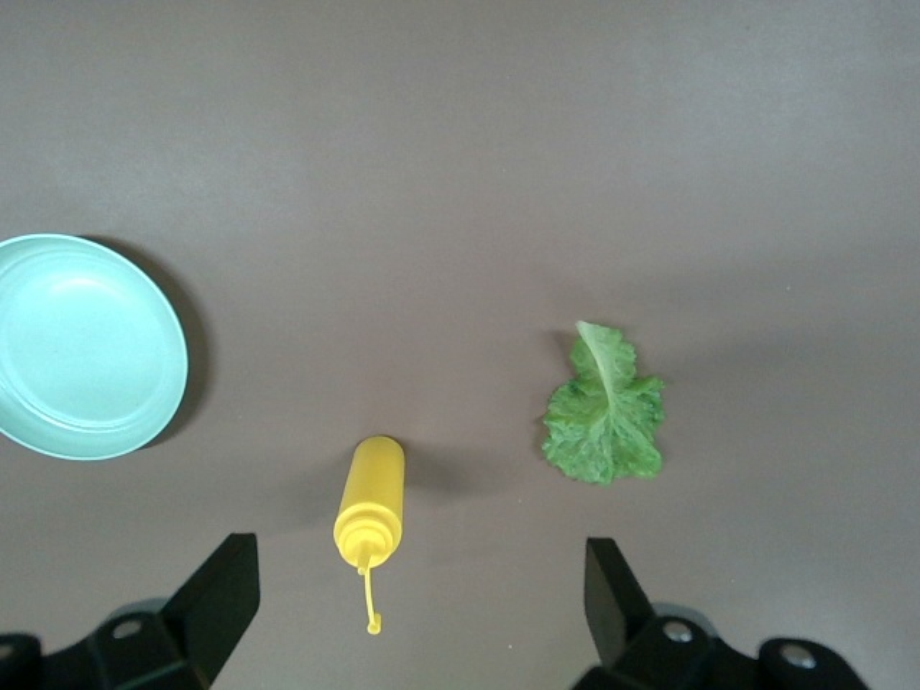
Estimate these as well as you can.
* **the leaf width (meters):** 0.106
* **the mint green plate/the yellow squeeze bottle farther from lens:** mint green plate
